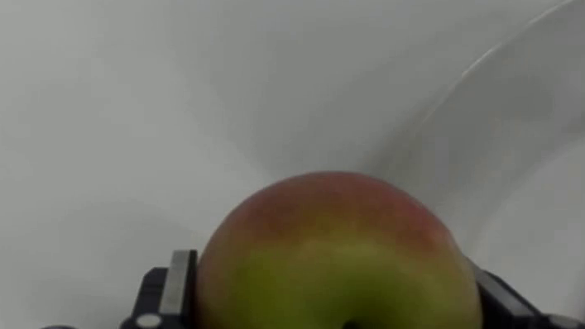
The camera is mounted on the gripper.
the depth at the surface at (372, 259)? The surface at (372, 259) sits 128mm from the camera.
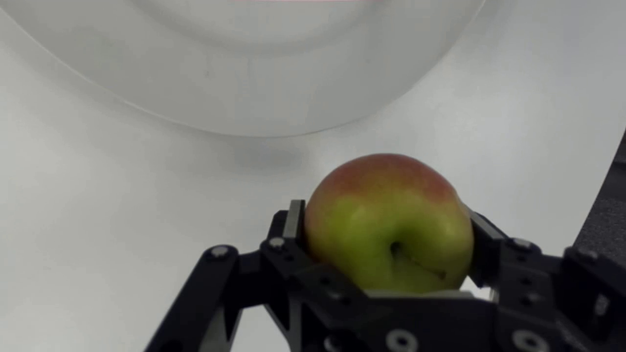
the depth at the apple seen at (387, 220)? The apple seen at (387, 220) sits 124mm from the camera.
